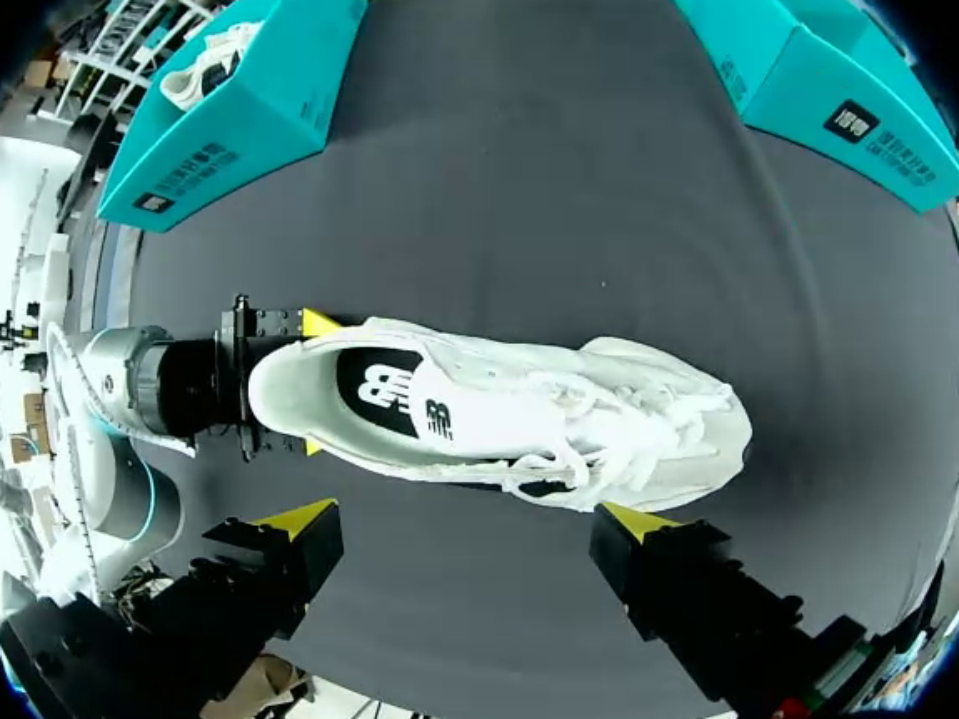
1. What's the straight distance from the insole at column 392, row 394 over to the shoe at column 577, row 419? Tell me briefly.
Around 121 millimeters, point to point.
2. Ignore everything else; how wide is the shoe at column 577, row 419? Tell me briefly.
Somewhere near 69 millimeters.
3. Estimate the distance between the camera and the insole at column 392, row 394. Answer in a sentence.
The camera is 221 millimeters from the insole at column 392, row 394.
